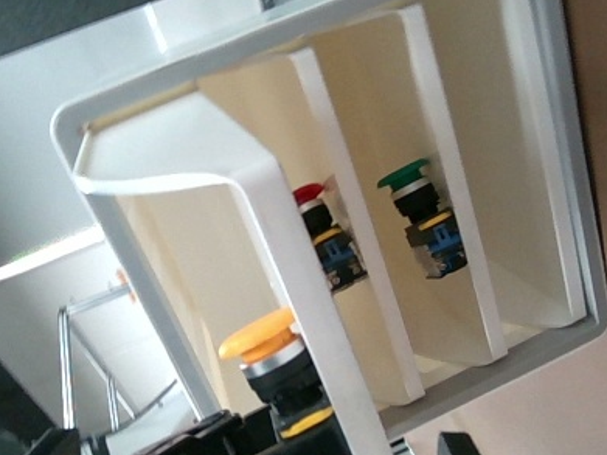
measured distance the spot at (149, 272) to the spot at (298, 448) (cm)	15.0
measured distance the spot at (311, 427) to the spot at (565, 359) (cm)	37.6
measured distance the spot at (303, 432) to the spot at (522, 390) (cm)	49.0
the spot at (522, 390) distance from lens (cm)	64.5
the spot at (365, 390) observed depth (cm)	18.0
viewer distance to the spot at (303, 432) (cm)	22.6
depth to the spot at (565, 359) (cm)	52.3
the spot at (298, 448) or the spot at (149, 272) farther away	spot at (149, 272)
